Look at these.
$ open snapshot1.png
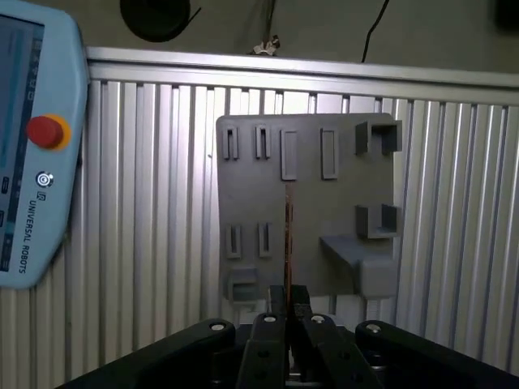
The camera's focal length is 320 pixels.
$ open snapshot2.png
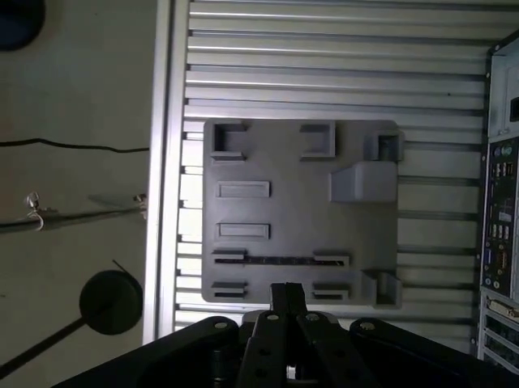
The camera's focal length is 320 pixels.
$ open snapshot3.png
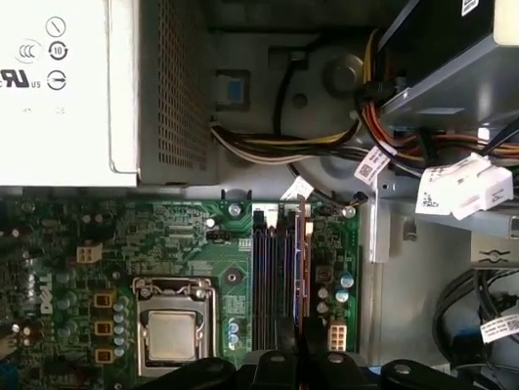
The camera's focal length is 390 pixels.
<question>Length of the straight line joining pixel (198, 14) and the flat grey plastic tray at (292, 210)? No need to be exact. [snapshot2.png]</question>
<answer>Roughly 25 cm</answer>
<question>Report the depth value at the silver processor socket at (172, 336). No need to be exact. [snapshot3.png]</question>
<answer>Roughly 24 cm</answer>
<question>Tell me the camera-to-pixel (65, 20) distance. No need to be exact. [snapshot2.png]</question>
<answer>Roughly 118 cm</answer>
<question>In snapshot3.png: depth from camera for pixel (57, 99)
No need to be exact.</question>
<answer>Roughly 10 cm</answer>
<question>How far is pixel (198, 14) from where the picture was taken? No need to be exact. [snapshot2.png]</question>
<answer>Roughly 37 cm</answer>
